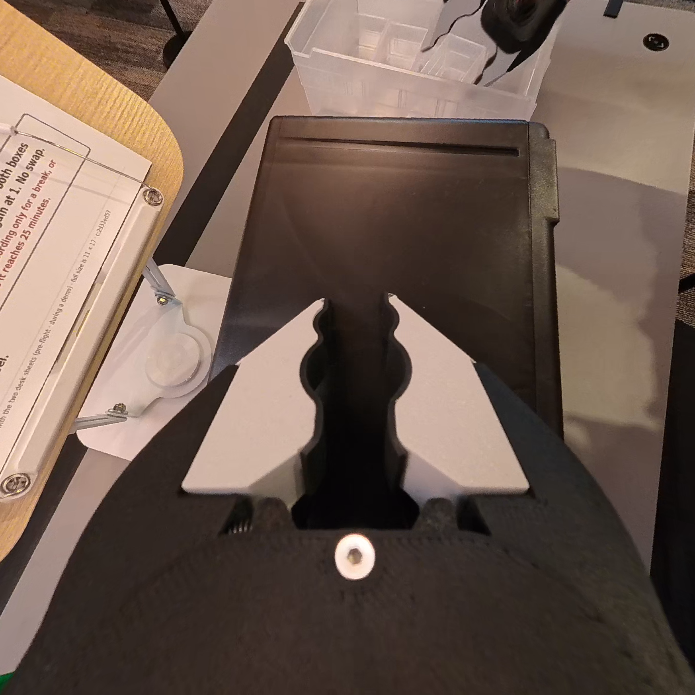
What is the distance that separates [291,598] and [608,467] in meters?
0.40

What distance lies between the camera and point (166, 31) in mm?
1479

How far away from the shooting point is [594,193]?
15.36 inches

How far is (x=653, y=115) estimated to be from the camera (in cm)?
40.9

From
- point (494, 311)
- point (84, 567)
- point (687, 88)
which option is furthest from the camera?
point (687, 88)

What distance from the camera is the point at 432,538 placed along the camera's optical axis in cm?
5.2

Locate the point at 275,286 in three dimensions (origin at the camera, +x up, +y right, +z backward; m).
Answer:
(0.031, -0.036, -0.160)

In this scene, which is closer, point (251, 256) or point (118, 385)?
point (251, 256)

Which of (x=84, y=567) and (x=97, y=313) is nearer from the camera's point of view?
(x=84, y=567)

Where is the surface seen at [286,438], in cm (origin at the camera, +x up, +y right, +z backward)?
(-2.0, -1.4, -7.3)

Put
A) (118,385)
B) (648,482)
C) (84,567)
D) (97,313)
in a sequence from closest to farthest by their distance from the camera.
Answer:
(84,567), (97,313), (648,482), (118,385)

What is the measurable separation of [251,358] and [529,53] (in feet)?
1.45

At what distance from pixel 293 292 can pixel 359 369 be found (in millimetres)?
51

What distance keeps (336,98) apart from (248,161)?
0.14 meters

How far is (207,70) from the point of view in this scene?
0.49 metres

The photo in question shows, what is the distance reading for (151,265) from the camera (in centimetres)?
30.1

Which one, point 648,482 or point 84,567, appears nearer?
point 84,567

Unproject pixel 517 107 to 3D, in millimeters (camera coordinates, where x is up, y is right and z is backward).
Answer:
(260, 184, -330)

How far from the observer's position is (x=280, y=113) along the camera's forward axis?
1.508 feet

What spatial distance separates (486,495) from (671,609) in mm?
408

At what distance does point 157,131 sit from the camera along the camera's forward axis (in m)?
0.24

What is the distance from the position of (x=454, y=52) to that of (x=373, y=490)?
0.60 metres

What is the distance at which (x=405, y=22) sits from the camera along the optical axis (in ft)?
1.47
